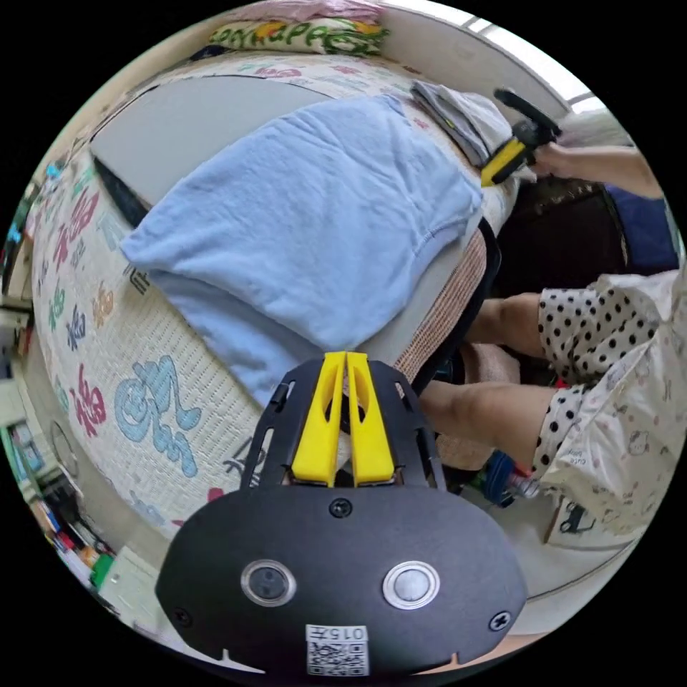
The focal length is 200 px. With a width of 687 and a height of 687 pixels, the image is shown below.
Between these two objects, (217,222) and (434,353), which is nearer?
(217,222)

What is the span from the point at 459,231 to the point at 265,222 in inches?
16.36

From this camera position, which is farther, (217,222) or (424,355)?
(424,355)

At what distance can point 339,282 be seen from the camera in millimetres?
321

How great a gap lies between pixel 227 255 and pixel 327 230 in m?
0.17

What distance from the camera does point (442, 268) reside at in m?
0.37

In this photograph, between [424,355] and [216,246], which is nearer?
[216,246]

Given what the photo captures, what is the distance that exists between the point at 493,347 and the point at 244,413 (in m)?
1.03

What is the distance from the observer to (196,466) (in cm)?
25.6

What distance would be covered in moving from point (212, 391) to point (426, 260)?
0.45 m

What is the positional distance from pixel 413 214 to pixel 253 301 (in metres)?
0.35

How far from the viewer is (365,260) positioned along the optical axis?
0.33 m

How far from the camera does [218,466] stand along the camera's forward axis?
271 millimetres

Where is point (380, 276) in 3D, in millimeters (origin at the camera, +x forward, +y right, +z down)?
(330, 55, -127)

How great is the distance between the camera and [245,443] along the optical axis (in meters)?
0.29

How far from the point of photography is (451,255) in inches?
14.72

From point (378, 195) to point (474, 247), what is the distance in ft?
0.90

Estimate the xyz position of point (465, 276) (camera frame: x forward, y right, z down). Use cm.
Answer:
(40.4, 27.5, -17.3)

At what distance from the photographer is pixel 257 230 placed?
11.14 inches

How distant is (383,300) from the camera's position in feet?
1.09

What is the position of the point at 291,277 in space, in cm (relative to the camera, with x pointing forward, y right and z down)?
(30.2, -9.1, -11.7)
